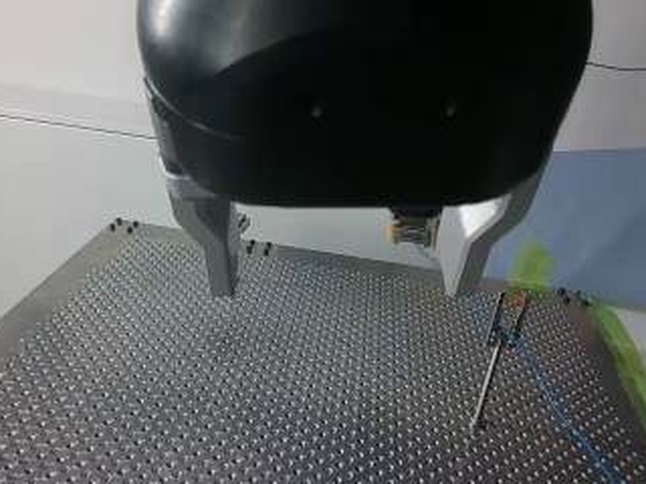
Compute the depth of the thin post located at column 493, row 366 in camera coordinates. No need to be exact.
Roughly 26 in.
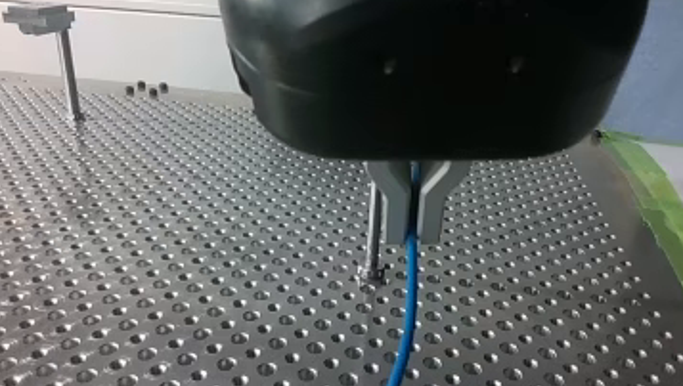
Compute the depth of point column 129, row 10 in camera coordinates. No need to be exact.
Roughly 47 in.
